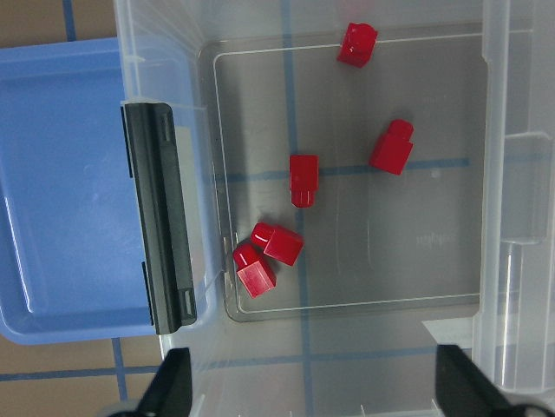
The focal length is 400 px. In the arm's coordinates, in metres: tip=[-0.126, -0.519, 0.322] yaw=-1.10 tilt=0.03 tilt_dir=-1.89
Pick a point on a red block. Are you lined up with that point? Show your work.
Red block: at (282, 243)
Where the gripper would land: (287, 223)
Gap right in the image ~ -0.007 m
Gap up in the image ~ -0.016 m
Image right, in the arm's axes = (cos(yaw), sin(yaw)) = (cos(-1.10), sin(-1.10)) = (0.454, -0.891)
Image up, in the arm's axes = (-sin(yaw), cos(yaw)) = (0.891, 0.454)
Move = gap right * image right + gap up * image up = -0.007 * (0.454, -0.891) + (-0.016) * (0.891, 0.454) = (-0.017, -0.001) m
Goal = tip + move = (-0.126, -0.519) + (-0.017, -0.001) = (-0.143, -0.520) m
Distance to move = sqrt((-0.017)**2 + (-0.001)**2) = 0.017 m
Lined up (within 0.02 m)? 0.017 < 0.02, so yes
